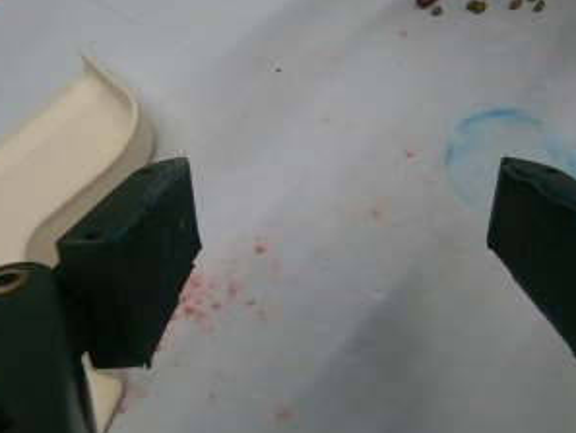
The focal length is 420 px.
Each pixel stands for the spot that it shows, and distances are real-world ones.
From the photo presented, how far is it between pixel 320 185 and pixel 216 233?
0.152ft

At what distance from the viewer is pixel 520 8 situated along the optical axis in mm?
184

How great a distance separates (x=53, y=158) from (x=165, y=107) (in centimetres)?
6.3

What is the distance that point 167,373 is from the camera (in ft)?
0.49

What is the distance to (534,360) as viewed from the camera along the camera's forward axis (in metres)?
0.12

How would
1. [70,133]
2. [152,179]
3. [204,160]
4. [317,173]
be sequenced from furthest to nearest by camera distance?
[70,133] > [204,160] > [317,173] > [152,179]

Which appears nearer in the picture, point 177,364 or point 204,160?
point 177,364

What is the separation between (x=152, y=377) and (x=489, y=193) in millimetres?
135

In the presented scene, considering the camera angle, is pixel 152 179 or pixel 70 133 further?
pixel 70 133

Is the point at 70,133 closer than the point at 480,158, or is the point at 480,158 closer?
the point at 480,158

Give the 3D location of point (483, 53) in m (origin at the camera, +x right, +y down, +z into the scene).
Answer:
(0.086, -0.072, 0.177)

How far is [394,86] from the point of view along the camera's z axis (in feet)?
0.60

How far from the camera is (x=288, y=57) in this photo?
0.21 meters

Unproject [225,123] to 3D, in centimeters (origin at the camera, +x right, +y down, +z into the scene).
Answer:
(-2.9, -4.4, 20.2)

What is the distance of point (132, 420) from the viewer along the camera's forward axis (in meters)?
0.14

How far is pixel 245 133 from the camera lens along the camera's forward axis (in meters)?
0.20

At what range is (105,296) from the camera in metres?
0.08

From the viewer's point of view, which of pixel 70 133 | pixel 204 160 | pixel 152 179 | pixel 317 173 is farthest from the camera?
pixel 70 133

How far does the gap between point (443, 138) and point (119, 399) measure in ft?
0.50

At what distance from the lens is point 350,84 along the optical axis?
19.1cm

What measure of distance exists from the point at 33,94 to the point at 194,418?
0.721 feet

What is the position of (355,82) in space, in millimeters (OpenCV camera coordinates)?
(31, -61, 190)
